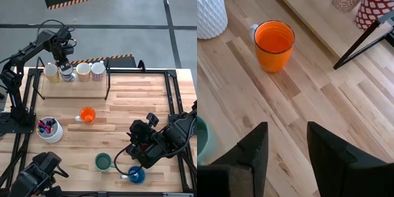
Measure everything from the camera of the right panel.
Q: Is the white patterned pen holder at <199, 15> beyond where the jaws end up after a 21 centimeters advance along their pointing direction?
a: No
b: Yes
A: b
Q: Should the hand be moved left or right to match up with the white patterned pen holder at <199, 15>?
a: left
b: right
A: a
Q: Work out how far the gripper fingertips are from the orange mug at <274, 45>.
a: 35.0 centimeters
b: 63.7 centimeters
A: a
